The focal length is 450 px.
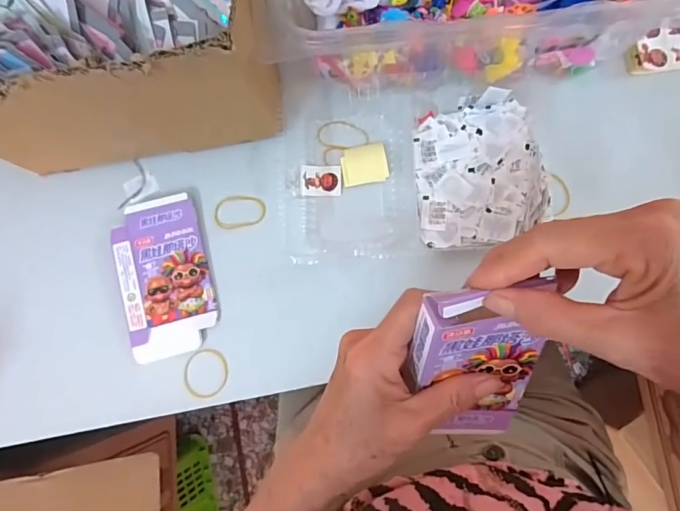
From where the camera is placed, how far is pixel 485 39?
40.8 centimetres

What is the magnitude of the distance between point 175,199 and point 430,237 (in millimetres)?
251

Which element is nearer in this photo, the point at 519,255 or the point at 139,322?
the point at 519,255

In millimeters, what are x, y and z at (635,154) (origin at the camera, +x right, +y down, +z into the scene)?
(306, -104, 456)

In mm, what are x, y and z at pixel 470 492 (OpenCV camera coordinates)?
(92, 166, 314)

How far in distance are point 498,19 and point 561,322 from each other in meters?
0.32

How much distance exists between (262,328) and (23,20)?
317 millimetres

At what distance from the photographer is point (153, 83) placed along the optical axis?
1.086 ft

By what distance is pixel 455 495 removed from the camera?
31.2cm

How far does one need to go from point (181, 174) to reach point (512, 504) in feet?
1.35

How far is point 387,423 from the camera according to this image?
0.25 meters

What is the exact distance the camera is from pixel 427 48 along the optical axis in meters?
0.42

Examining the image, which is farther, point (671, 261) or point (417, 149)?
point (417, 149)

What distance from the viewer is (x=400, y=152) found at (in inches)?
17.34

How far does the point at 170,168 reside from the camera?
47.3 cm

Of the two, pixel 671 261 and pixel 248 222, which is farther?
pixel 248 222

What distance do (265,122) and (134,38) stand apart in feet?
0.43

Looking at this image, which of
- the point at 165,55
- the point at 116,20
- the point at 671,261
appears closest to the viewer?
the point at 671,261

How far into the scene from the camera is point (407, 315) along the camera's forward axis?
9.61 inches

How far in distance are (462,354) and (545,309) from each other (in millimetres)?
57

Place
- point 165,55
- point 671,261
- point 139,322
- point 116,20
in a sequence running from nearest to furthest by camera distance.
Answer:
point 671,261 → point 165,55 → point 116,20 → point 139,322

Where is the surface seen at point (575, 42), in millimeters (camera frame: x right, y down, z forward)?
(205, -185, 385)

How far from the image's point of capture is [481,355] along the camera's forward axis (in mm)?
247
